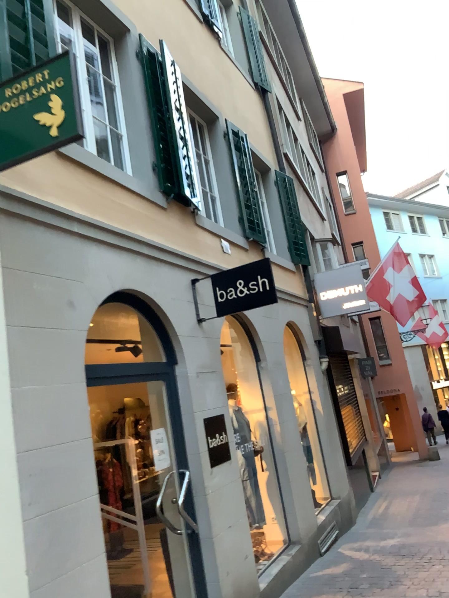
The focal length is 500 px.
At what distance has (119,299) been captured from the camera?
12.2 feet

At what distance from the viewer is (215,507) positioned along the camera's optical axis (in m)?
4.06

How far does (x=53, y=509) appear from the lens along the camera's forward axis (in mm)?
2570

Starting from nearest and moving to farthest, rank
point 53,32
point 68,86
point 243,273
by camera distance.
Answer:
1. point 68,86
2. point 53,32
3. point 243,273

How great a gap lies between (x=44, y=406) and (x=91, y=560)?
0.87 meters

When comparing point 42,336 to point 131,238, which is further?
point 131,238

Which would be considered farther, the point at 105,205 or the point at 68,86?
the point at 105,205

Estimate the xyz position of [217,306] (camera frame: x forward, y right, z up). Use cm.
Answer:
(450, -5, -12)

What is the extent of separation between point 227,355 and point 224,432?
80cm

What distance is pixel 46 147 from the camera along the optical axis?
2.42 m

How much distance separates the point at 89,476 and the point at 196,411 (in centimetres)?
149

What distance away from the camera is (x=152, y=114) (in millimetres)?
4754

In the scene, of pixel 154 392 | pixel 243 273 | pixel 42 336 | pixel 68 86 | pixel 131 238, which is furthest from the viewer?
pixel 243 273

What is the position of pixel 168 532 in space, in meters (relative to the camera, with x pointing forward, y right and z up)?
(4.20, -0.46, -2.01)

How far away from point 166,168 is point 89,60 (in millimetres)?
1145

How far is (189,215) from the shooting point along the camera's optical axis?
192 inches

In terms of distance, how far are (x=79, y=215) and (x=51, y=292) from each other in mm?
628

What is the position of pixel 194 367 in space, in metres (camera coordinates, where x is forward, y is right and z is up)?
(4.28, -0.25, -0.64)

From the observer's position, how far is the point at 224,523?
4043mm

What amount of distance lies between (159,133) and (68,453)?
10.2 feet

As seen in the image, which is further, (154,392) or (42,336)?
(154,392)

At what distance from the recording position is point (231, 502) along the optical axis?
4.15 metres

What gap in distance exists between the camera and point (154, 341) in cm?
423
